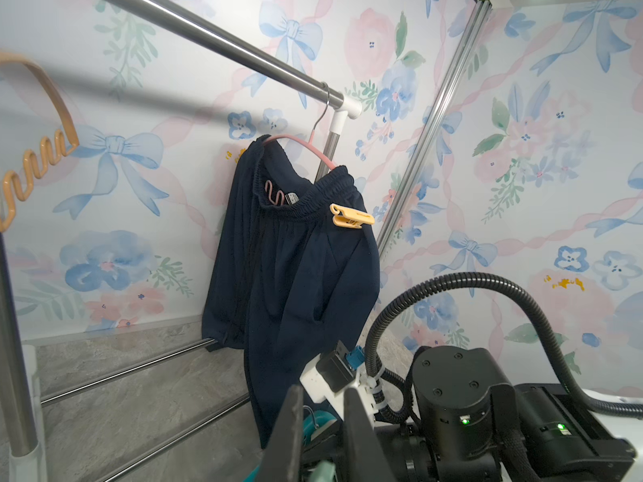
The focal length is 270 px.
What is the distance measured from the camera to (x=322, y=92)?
1.305 feet

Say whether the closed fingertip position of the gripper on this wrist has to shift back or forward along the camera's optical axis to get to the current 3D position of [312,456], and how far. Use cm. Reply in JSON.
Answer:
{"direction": "back", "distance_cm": 3.1}

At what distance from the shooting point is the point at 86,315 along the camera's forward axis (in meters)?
0.58

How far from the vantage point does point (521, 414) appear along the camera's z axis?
0.729 feet

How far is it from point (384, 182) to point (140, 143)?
66.6 cm

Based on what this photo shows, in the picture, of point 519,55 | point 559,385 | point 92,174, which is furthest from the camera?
point 519,55

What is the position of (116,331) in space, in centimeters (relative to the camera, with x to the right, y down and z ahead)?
(-44.3, 18.5, 59.8)

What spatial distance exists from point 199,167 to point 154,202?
0.11 meters

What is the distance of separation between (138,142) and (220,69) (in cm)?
19.5

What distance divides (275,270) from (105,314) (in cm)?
41.1

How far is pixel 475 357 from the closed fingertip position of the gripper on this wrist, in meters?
0.17

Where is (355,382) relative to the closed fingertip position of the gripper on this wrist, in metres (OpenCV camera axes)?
(0.027, 0.069, 0.149)

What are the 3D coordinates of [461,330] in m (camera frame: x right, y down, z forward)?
(0.425, 0.253, 0.794)

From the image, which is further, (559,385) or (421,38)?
(421,38)

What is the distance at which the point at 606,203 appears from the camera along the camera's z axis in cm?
55.9

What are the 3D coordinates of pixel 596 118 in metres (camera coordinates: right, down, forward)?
(0.605, -0.253, 0.575)

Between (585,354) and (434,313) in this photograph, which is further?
(434,313)

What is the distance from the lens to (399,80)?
744 millimetres

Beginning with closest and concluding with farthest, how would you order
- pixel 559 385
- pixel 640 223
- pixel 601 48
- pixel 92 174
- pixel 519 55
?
pixel 559 385, pixel 92 174, pixel 640 223, pixel 601 48, pixel 519 55

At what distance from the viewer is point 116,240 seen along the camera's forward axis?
552mm

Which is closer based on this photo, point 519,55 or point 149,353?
point 149,353

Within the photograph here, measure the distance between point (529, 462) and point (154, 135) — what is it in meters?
0.66

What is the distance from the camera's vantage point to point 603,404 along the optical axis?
0.22 metres

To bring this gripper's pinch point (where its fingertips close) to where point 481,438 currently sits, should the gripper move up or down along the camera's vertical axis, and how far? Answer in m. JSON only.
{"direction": "down", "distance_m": 0.079}

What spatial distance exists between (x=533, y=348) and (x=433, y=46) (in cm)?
80.3

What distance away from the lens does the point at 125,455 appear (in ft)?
1.37

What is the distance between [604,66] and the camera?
56.7cm
